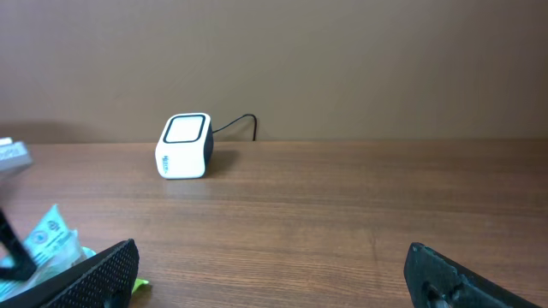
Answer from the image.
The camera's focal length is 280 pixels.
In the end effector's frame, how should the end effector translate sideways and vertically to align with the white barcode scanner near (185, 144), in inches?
left: 6.1 in and down: 4.7 in
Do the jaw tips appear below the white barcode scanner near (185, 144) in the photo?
yes
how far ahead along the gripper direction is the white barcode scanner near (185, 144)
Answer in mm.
roughly 381 mm
